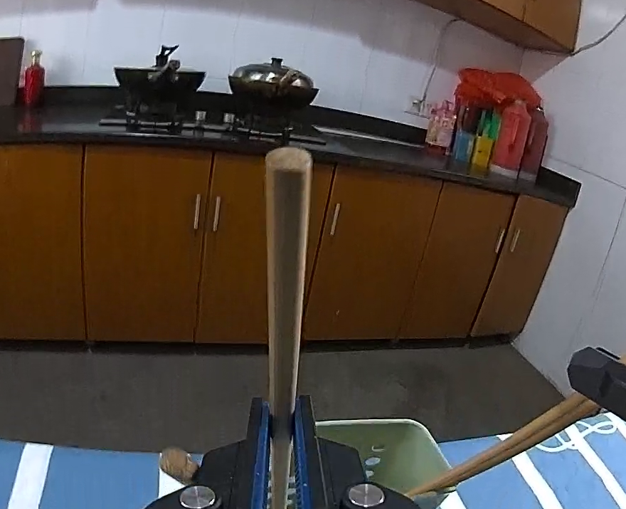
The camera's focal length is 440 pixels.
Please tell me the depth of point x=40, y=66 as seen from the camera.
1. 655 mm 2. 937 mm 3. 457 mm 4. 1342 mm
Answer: 4. 1342 mm
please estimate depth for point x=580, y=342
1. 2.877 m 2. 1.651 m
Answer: 2. 1.651 m
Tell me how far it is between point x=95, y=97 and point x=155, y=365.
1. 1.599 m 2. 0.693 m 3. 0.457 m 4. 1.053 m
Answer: 4. 1.053 m
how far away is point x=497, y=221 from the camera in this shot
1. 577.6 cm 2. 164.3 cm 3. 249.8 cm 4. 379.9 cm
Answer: 2. 164.3 cm
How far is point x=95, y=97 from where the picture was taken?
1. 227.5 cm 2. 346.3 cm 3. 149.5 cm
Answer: 3. 149.5 cm
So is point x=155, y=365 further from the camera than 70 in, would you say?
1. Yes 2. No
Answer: 2. No
